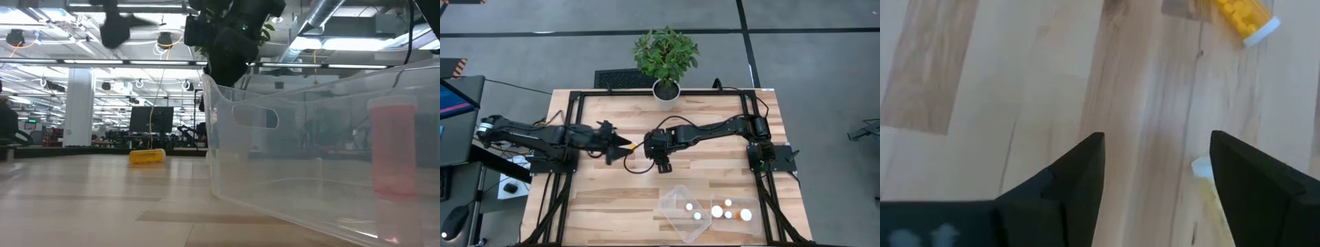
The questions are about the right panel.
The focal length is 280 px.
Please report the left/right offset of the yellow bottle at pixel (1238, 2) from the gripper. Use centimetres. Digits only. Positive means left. -7.2
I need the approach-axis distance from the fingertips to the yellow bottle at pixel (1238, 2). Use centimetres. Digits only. 12.1
